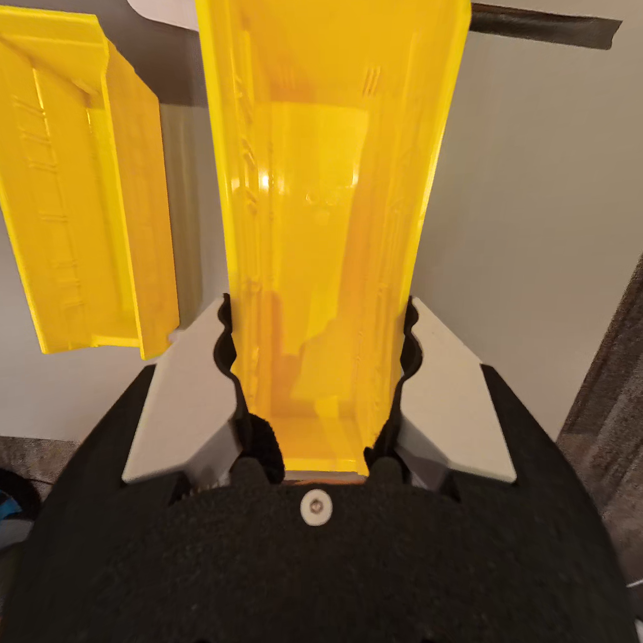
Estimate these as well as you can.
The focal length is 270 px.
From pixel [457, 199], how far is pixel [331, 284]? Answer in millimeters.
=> around 219 mm
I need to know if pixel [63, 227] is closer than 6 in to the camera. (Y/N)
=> N
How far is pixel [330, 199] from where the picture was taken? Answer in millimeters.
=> around 213 mm
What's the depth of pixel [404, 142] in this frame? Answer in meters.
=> around 0.149 m
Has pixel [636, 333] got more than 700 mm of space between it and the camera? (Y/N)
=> Y
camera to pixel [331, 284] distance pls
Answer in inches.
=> around 9.3 in
